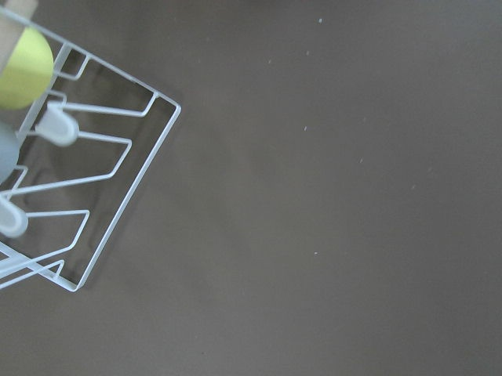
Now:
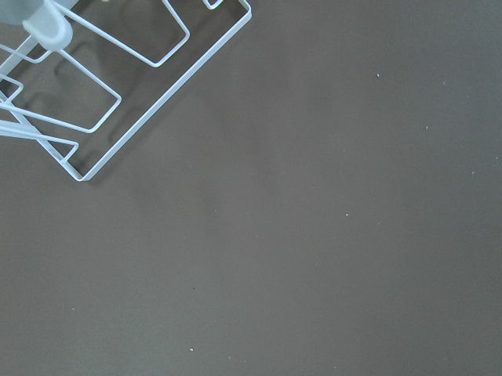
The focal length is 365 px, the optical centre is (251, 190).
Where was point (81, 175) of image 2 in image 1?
[75, 283]
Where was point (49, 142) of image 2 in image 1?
[38, 263]
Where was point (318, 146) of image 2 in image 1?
[271, 202]
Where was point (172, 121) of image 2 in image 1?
[139, 217]
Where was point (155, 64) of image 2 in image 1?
[109, 175]
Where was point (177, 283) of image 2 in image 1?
[185, 354]
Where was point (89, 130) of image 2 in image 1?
[69, 246]
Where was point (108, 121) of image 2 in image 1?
[84, 232]
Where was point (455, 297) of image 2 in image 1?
[428, 298]
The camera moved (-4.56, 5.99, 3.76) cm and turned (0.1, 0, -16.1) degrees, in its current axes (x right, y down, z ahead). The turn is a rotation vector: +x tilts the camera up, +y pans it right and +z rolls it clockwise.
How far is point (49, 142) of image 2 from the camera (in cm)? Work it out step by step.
Match in image 1: (38, 263)
Lens distortion: small
Without the rotation = (38, 263) rotated by (-0.1, 0, 16.1) degrees = (26, 202)
Shift in y = 202 - 142 = 60 px
Pixels from centre = 202 - 190 = 12 px
Depth = (focal length * move down - pixels from centre * move ahead) / shift = (365 * 5.99 - 12 * 3.76) / 60 = (2186.35 - 45.12) / 60 = 2141.23 / 60 = 35.7 cm
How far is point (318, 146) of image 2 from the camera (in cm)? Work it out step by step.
Match in image 1: (271, 202)
Lens distortion: small
Without the rotation = (271, 202) rotated by (-0.1, 0, 16.1) degrees = (267, 208)
Shift in y = 208 - 146 = 62 px
Pixels from centre = 208 - 190 = 18 px
Depth = (focal length * move down - pixels from centre * move ahead) / shift = (365 * 5.99 - 18 * 3.76) / 62 = (2186.35 - 67.68) / 62 = 2118.67 / 62 = 34.2 cm
